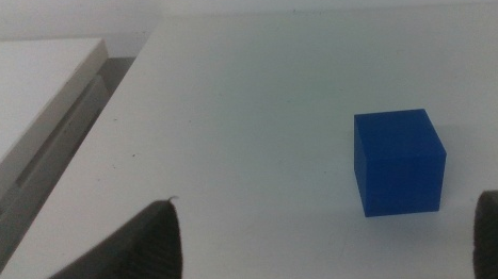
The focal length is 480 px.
[request] Where is the blue cube left-right relative to the gripper fingers, and how far (centimetres)?
[reply] 4.9 cm right
[request] Is the pale ledge on the gripper's right or left side?
[reply] left
[request] How far does the hand have to reach forward to get level with the pale ledge (centimetres)?
[reply] 30.1 cm
[request] Distance from the jaw tips to the blue cube along the approach axis (centimetres)?
[reply] 15.9 cm
